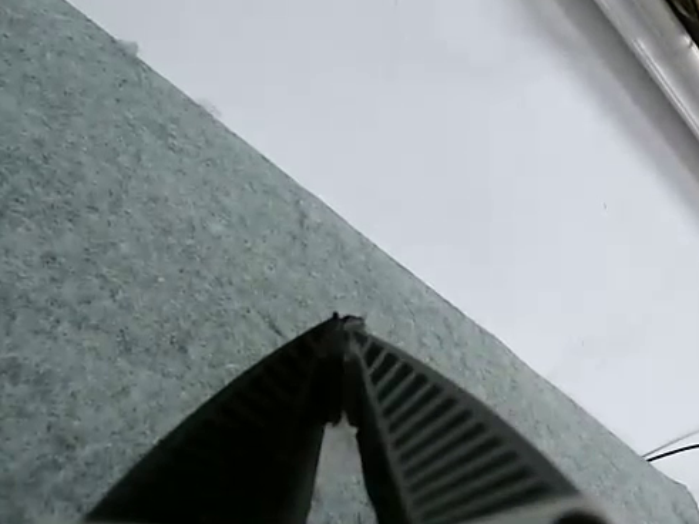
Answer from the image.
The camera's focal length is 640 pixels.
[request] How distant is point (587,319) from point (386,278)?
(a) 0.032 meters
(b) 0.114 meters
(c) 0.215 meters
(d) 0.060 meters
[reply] c
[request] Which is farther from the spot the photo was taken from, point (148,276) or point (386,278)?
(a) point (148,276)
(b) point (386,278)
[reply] b
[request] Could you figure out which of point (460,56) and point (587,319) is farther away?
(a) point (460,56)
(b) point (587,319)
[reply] b
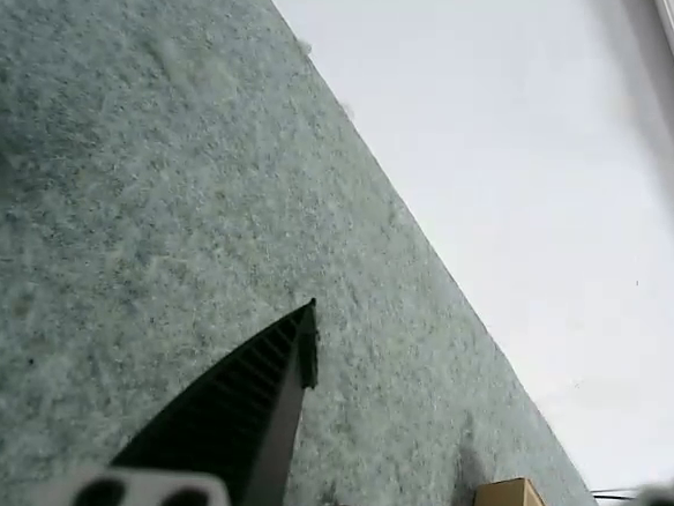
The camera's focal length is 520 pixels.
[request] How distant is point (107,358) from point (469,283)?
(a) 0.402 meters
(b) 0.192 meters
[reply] a
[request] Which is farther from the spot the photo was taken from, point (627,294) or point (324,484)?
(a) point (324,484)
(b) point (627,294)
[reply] b
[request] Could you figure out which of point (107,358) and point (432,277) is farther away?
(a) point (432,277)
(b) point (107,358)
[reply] a
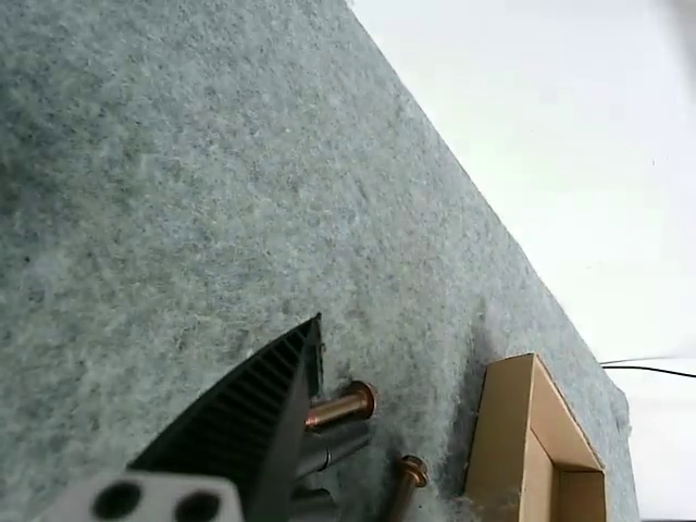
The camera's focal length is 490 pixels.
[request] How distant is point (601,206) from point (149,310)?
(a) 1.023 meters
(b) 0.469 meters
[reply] b
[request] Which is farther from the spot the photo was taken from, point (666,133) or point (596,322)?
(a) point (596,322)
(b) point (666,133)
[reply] a
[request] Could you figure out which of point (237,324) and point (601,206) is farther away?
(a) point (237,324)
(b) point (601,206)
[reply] b
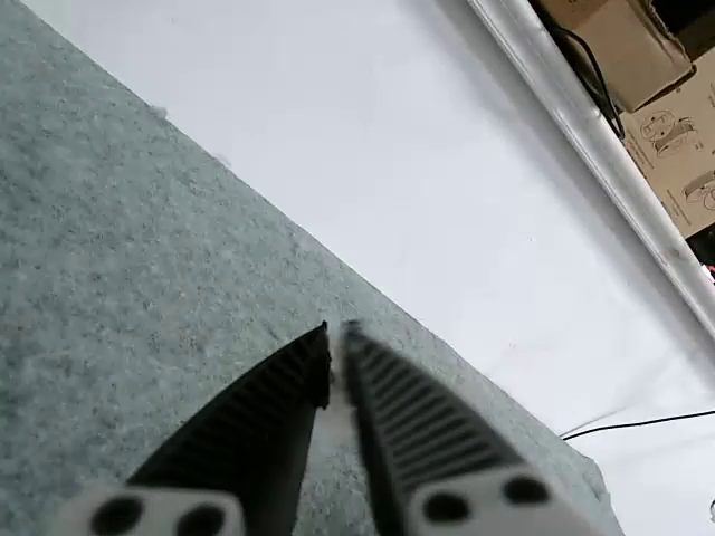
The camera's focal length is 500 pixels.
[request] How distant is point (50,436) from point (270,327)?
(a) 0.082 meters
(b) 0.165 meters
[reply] b
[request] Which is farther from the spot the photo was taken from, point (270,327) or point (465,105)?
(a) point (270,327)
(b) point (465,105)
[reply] b
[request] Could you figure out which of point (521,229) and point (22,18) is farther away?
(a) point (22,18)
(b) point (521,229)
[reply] b
